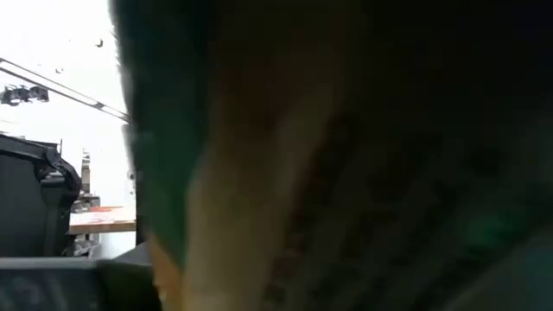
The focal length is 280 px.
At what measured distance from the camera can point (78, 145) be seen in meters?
2.806

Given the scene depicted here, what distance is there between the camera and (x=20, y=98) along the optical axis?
2595 mm

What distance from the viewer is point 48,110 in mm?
2695

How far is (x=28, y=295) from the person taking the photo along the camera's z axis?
0.034m

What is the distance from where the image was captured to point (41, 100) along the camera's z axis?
267.5 cm

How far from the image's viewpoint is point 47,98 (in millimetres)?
2693
